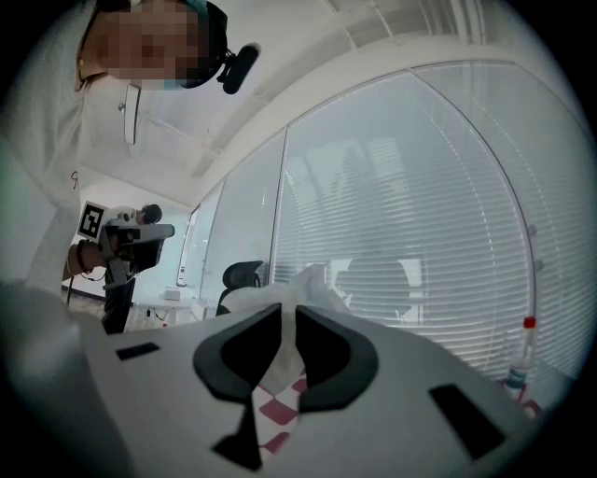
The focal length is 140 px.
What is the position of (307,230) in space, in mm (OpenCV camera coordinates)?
(68, -35, 680)

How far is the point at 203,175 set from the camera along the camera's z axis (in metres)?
3.021

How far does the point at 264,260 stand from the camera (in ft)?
2.603

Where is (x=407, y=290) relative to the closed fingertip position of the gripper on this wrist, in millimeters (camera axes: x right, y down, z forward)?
(366, 115, 251)

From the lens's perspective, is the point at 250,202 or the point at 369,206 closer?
the point at 369,206

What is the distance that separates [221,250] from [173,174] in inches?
119.35

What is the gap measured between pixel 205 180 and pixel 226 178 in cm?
141.3

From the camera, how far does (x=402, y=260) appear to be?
0.393m

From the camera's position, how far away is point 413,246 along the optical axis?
379mm

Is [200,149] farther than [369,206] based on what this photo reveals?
Yes

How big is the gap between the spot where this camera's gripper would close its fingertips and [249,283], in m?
0.497

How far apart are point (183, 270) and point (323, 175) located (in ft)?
11.504

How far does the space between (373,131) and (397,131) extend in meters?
0.124

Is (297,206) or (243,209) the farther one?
(243,209)

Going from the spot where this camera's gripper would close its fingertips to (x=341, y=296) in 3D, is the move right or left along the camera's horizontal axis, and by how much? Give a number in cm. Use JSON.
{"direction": "right", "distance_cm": 19.0}

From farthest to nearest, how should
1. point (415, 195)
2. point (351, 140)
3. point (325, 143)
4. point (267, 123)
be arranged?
1. point (267, 123)
2. point (325, 143)
3. point (351, 140)
4. point (415, 195)

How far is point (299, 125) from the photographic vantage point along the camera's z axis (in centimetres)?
97.8

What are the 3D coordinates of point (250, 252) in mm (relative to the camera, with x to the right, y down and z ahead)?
(-283, 100, 909)

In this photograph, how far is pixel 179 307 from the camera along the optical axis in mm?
951

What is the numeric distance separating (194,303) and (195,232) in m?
1.589

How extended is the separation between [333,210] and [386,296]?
1.322ft

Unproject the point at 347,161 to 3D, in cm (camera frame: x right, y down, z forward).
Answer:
(26.8, -37.7, 62.3)

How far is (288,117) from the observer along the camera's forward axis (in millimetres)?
1138

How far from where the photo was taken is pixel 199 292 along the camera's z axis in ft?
4.544

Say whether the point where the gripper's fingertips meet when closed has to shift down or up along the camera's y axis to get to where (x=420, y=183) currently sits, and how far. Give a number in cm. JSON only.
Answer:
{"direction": "up", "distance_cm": 25.1}

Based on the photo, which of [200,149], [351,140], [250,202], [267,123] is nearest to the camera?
[351,140]

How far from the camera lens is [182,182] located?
109.26 inches
